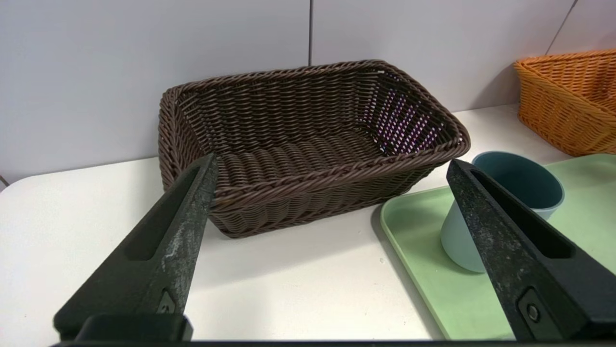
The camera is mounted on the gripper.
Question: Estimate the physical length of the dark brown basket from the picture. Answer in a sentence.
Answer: It's 295 mm long.

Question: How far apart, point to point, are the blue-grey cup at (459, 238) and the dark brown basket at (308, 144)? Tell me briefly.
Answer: Roughly 227 mm in a straight line.

